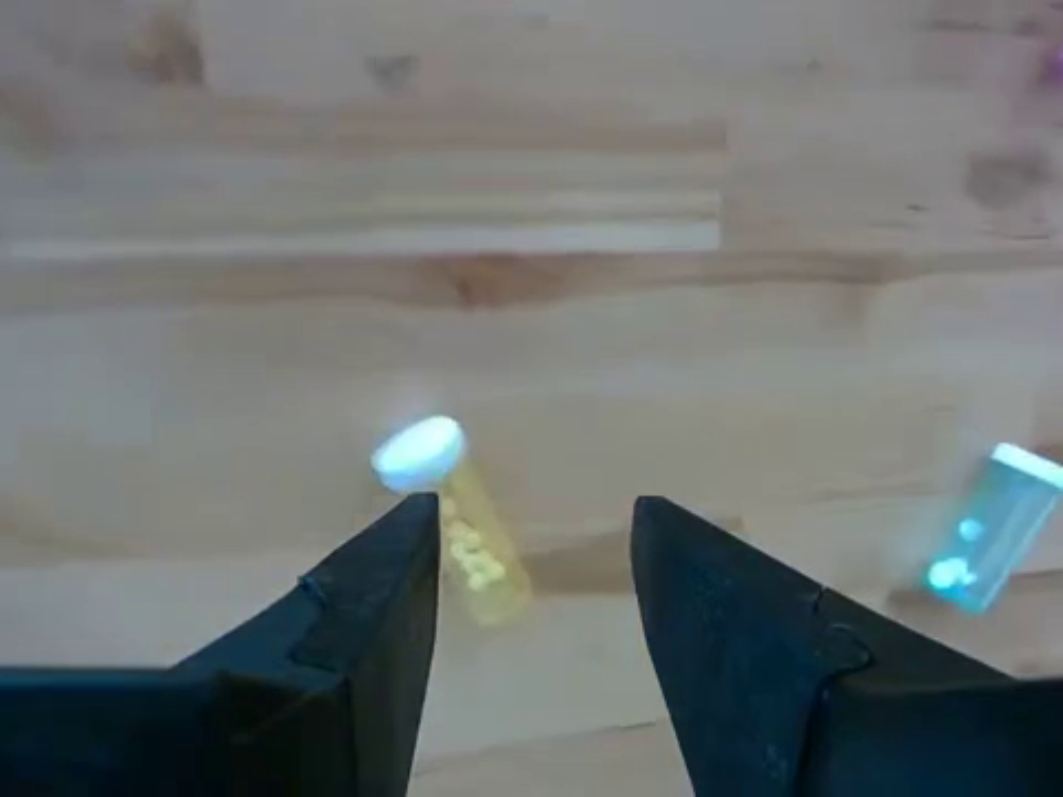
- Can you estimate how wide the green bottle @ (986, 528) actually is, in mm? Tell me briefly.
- Roughly 32 millimeters.
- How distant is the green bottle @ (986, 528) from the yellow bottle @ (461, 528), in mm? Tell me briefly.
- They're about 207 millimeters apart.
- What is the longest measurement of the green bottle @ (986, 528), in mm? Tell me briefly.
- Best guess, 67 millimeters.
